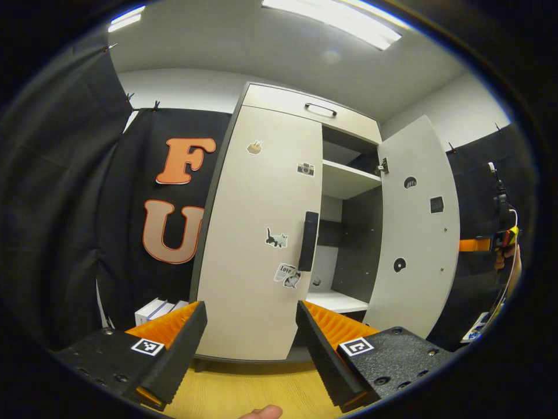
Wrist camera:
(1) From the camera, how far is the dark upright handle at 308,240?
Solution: 401 mm
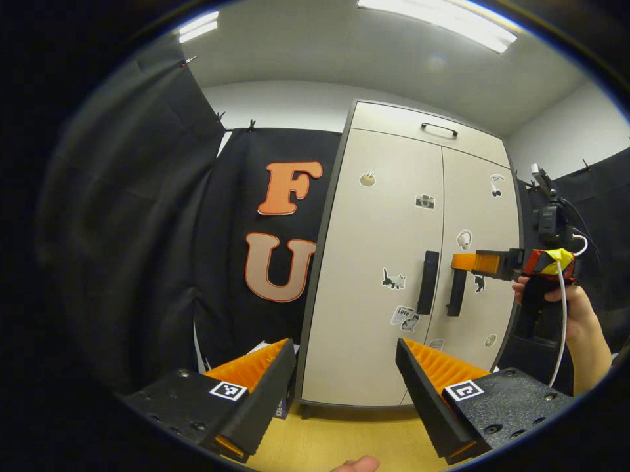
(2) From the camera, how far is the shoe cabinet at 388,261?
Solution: 414 mm
